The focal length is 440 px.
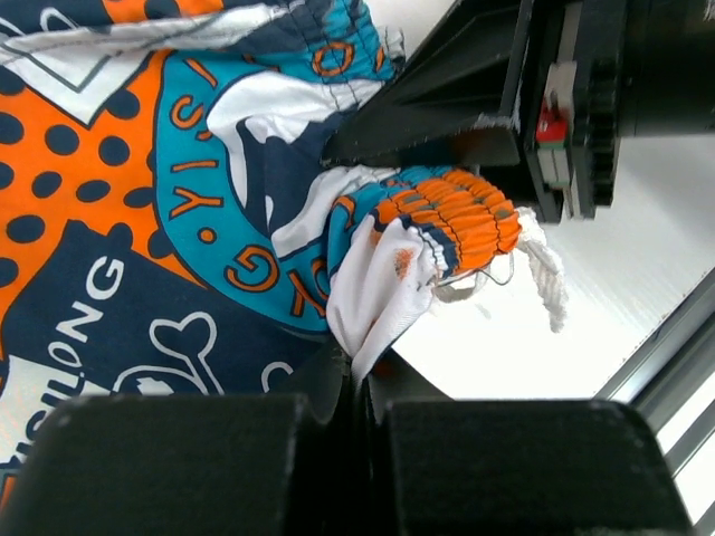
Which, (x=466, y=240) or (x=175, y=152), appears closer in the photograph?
(x=466, y=240)

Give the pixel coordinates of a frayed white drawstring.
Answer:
[544, 273]

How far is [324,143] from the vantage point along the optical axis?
164mm

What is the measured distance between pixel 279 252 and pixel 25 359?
94 mm

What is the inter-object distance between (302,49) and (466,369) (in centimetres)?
15.0

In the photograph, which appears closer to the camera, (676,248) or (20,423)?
(20,423)

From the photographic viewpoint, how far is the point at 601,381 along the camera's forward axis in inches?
8.16

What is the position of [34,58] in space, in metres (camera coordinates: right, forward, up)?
(-0.115, 0.159, 0.077)

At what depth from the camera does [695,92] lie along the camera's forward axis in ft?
0.380

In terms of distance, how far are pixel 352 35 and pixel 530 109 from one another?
7.7 centimetres

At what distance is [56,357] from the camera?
15.3 centimetres

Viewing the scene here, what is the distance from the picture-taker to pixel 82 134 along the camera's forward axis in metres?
0.161

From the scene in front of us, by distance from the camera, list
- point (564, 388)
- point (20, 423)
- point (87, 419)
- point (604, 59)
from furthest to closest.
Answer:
1. point (564, 388)
2. point (20, 423)
3. point (604, 59)
4. point (87, 419)

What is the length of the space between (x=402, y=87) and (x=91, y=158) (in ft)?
0.378

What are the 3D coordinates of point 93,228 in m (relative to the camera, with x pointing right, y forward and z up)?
(-0.095, 0.159, 0.016)

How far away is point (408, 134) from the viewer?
0.459ft

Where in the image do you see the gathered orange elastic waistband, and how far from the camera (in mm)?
[454,218], 123 mm

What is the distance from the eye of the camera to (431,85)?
14.2 cm

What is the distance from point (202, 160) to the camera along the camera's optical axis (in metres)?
0.163
